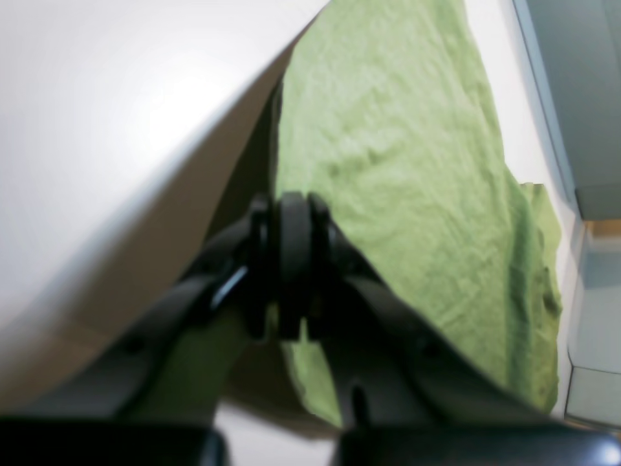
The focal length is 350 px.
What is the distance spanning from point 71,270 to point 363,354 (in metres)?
0.126

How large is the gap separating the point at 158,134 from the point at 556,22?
2.283 feet

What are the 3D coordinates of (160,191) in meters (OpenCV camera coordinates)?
(-0.073, -0.020, 0.166)

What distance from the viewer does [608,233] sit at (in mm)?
830

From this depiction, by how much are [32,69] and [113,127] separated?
3.6 cm

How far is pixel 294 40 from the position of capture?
0.234 meters

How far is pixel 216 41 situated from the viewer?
0.197 metres

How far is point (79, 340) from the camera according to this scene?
13.5cm

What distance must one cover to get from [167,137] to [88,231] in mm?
60

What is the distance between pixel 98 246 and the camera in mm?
145

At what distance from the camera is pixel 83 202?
0.143m

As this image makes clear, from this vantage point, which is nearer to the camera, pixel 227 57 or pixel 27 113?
pixel 27 113

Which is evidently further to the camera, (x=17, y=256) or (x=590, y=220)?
(x=590, y=220)

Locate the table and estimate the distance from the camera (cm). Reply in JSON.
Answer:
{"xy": [22, 162], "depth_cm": 12.9}

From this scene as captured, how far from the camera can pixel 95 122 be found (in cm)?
14.9

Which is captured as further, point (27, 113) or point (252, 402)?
point (252, 402)

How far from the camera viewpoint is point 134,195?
0.157 metres

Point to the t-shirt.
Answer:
[396,162]

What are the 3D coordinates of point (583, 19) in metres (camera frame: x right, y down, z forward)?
(0.421, -0.332, 0.576)
